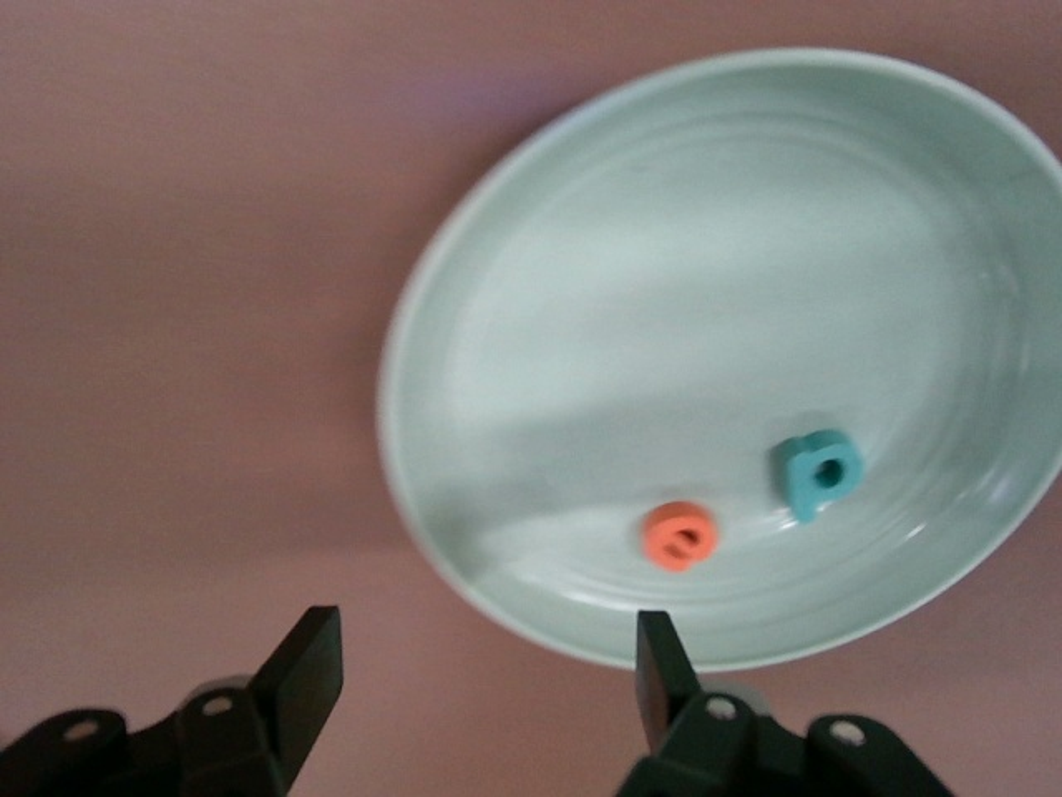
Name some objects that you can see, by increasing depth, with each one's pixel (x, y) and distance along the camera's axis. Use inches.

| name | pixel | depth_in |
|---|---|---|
| light green bowl | [762, 351] | 7.6 |
| teal plastic bead | [822, 467] | 8.3 |
| orange ring | [676, 535] | 8.8 |

